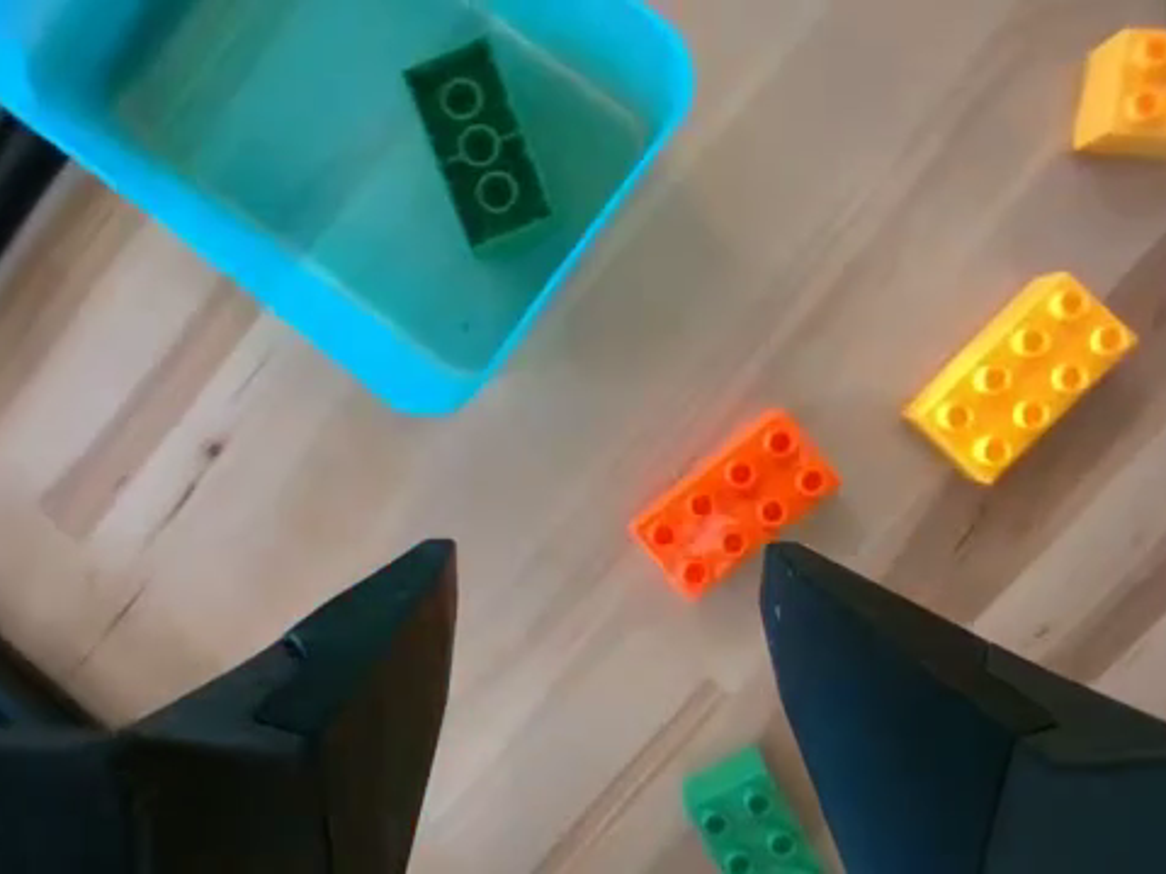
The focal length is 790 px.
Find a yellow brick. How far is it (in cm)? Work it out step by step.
Pixel: (1057, 341)
Edge pixels: (945, 449), (1096, 298)
Size in the image = √((1096 − 945)² + (449 − 298)²) = 214 px
True size ≈ 6.5 cm
Distance from the camera = focal length × true size / size in the image = 790 × 6.5 / 214 = 24.0 cm
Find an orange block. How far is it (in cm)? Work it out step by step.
Pixel: (759, 484)
Edge pixels: (658, 564), (810, 442)
Size in the image = √((810 − 658)² + (564 − 442)²) = 195 px
True size ≈ 6.4 cm
Distance from the camera = focal length × true size / size in the image = 790 × 6.4 / 195 = 25.9 cm
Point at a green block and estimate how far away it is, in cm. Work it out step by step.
Pixel: (457, 83)
Edge pixels: (445, 55), (513, 235)
Size in the image = √((513 − 445)² + (235 − 55)²) = 192 px
True size ≈ 6.2 cm
Distance from the camera = focal length × true size / size in the image = 790 × 6.2 / 192 = 25.5 cm
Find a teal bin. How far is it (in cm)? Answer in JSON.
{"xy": [231, 108], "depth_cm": 28.6}
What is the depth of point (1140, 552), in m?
0.27
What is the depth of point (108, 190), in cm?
29.4
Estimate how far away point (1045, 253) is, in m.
0.26
